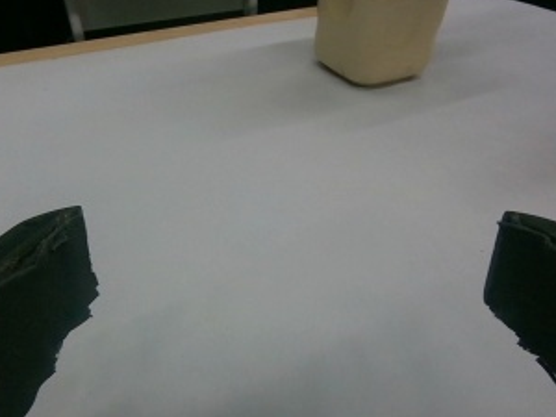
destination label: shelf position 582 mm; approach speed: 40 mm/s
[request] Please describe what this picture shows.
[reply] The picture shows a mostly bare, pale surface with the lower part of a cream-coloured object near the top edge and a dark, ragged-edged gripper finger on each side.
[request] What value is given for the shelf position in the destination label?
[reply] 582 mm
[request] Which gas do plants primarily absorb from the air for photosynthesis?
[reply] Plants primarily absorb carbon dioxide for photosynthesis.
[request] Give the range difference of the cup at (380, 32) relative to the spot at pixel (443, 245). In centimetres, please. Round it.
[reply] 10 centimetres more distance.
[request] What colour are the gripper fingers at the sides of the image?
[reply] The gripper fingers are a very dark, blackish green.
